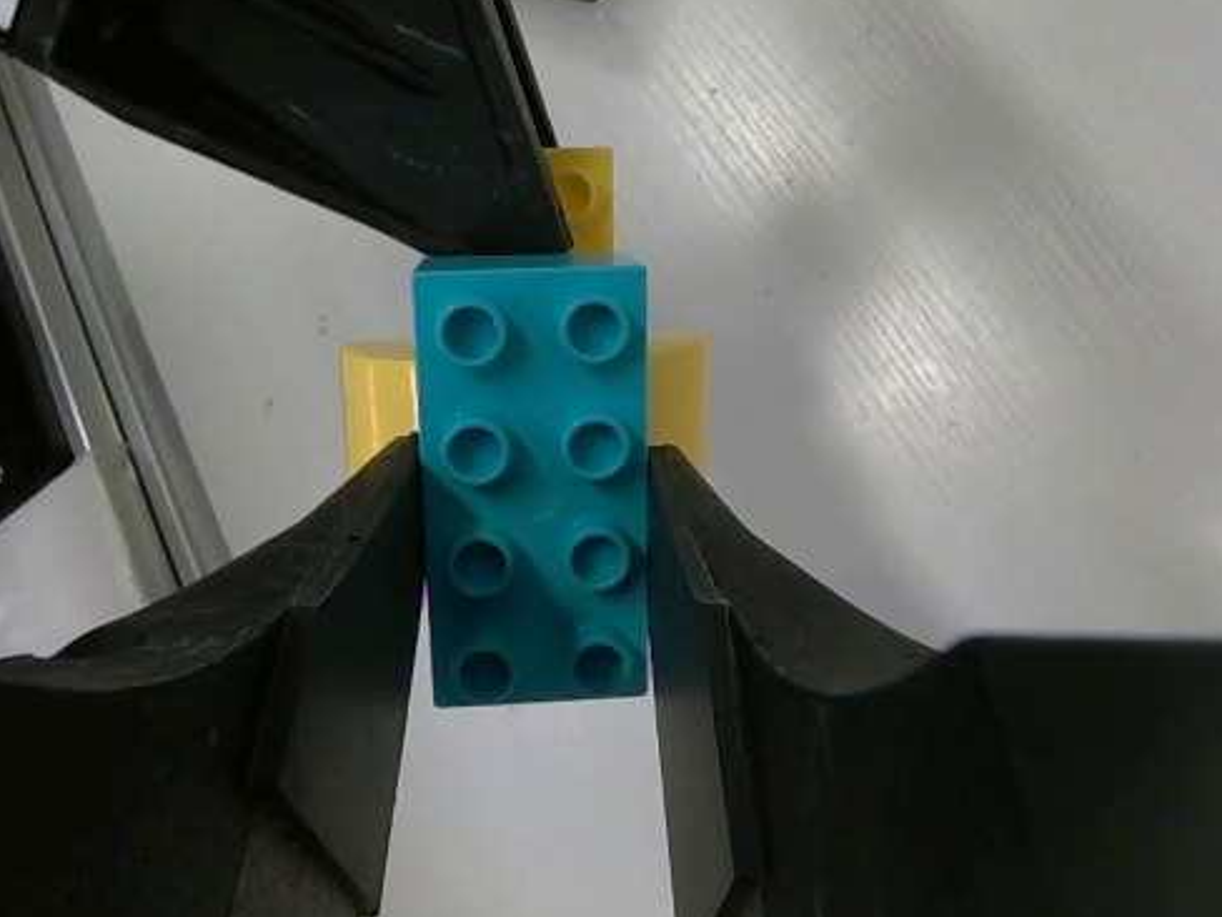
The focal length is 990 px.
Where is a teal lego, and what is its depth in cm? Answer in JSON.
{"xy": [529, 344], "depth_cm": 12.9}
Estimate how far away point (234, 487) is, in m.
0.405
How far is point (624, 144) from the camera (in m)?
0.358
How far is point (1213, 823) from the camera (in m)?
0.031
